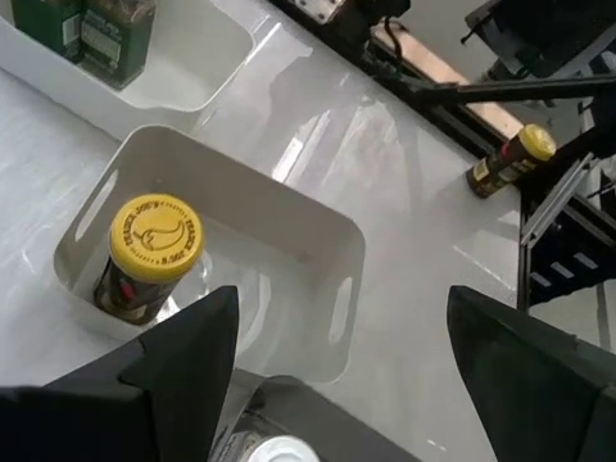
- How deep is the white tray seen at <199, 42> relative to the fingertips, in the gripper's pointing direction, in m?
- ~0.347 metres
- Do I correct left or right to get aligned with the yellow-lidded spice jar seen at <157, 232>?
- Left
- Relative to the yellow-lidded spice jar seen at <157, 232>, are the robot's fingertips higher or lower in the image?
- Lower
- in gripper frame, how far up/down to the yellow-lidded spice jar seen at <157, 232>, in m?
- 0.021 metres down
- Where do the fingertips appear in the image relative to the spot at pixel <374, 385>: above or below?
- Above
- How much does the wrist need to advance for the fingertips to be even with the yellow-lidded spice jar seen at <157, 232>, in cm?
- ~11.6 centimetres
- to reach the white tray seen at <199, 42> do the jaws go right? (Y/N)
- N
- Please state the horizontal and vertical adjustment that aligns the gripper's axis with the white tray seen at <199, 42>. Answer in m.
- 0.120 metres left; 0.094 metres up
